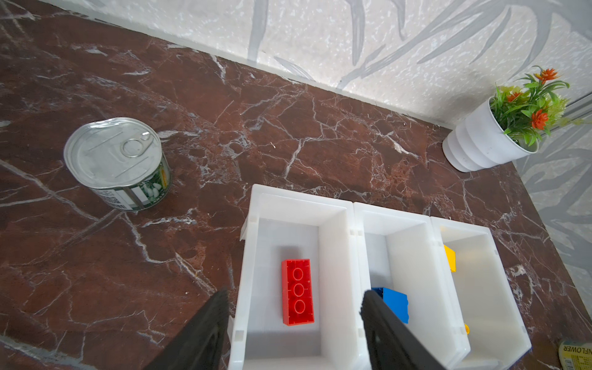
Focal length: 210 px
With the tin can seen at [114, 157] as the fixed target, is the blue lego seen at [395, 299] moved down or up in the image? Up
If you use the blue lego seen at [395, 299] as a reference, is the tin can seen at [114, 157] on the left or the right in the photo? Left
